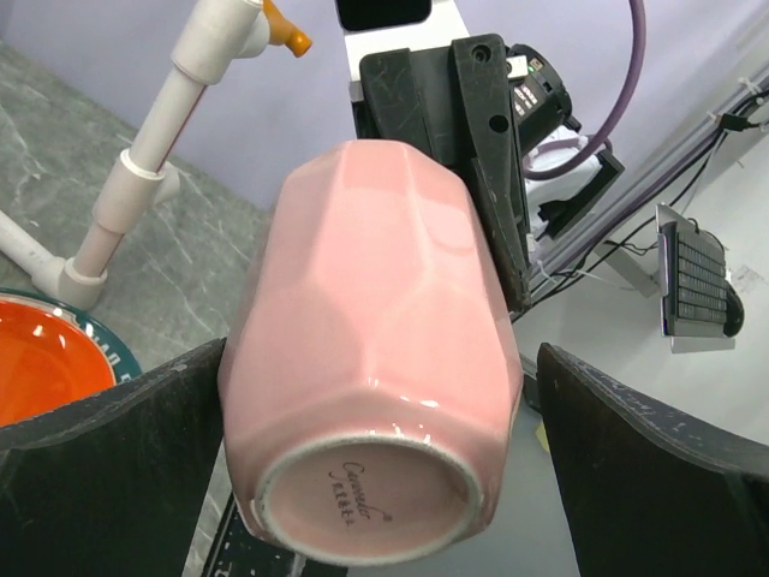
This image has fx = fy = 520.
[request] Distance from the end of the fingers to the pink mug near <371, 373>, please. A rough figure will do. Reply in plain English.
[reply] 6cm, roughly.
